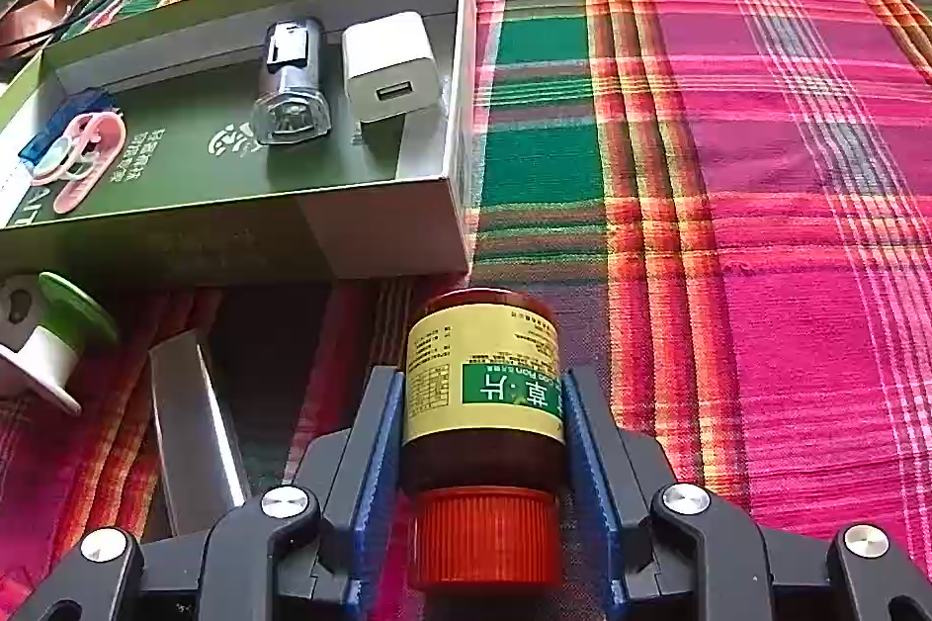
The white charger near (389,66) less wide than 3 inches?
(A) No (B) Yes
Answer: (B)
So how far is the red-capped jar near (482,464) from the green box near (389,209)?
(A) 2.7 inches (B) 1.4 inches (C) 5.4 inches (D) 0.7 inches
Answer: (A)
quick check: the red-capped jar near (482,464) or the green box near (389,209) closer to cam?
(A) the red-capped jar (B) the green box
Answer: (A)
